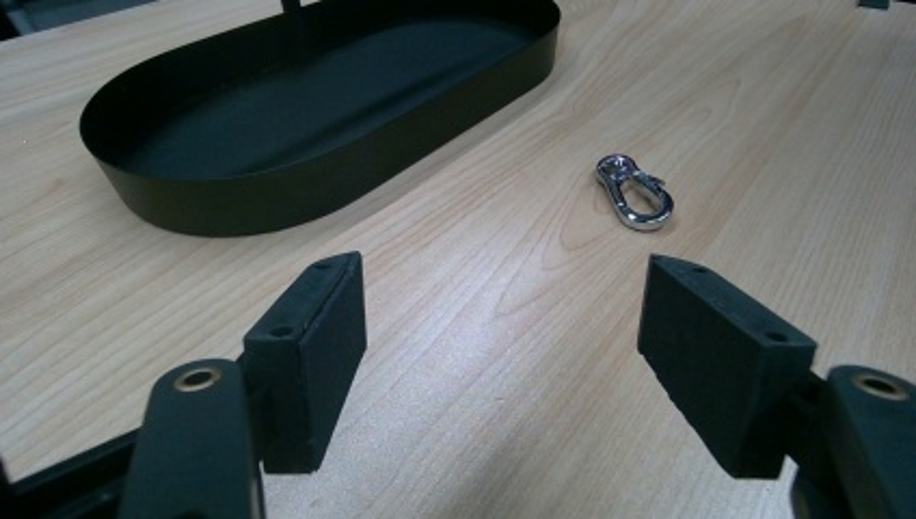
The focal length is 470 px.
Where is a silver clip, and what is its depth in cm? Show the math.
Location: (618, 169)
Edges: (614, 204), (656, 178)
Size in the image = √((656 − 614)² + (204 − 178)²) = 49 px
True size ≈ 2.3 cm
Depth = focal length × true size ÷ size in the image = 470 × 2.3 ÷ 49 = 22.1 cm
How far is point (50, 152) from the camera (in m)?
0.25
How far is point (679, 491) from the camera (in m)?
0.13
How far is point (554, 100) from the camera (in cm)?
28.6
